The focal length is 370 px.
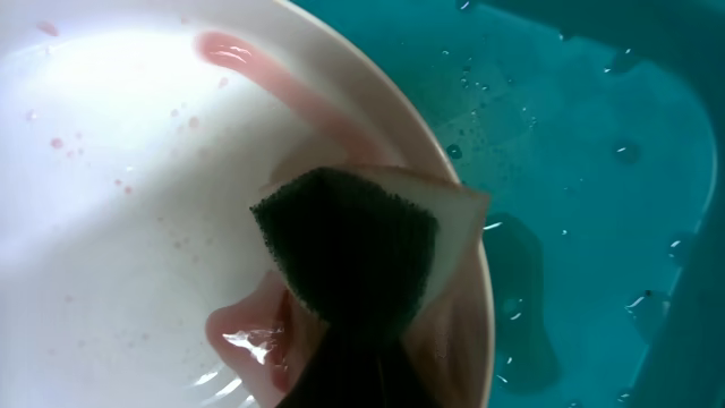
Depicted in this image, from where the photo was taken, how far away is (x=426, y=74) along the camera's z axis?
10.5 cm

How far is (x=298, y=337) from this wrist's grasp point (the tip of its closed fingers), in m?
0.021

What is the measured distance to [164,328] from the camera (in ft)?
0.351

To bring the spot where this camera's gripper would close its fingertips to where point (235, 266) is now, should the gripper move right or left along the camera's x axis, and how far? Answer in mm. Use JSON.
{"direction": "left", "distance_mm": 35}

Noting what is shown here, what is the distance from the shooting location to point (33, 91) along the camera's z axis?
0.100 metres

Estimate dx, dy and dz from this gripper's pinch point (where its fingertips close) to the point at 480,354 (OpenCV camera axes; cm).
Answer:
(3.6, 1.0, 1.2)

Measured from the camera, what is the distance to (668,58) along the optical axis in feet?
0.333

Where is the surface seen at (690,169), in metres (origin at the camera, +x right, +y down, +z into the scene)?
(0.097, -0.010, 0.107)

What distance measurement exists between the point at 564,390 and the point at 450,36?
4.43 inches

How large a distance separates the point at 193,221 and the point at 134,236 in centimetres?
1.8

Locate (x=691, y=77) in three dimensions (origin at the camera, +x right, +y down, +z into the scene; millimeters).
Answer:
(93, -35, 102)

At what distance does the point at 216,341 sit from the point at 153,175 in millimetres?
51

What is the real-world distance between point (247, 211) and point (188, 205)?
0.017m

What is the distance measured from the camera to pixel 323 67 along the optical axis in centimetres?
9.9

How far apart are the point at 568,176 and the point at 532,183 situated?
1.1 centimetres

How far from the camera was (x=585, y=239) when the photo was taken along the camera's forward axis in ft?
0.358

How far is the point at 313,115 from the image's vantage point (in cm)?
10.2

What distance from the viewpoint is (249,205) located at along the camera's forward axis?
10.4cm

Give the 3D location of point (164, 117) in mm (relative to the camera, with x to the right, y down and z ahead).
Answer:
(-54, -24, 101)

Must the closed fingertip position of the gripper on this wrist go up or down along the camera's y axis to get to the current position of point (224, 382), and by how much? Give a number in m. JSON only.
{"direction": "down", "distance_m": 0.019}

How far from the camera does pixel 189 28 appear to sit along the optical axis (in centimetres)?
9.8

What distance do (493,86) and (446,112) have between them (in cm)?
1.5
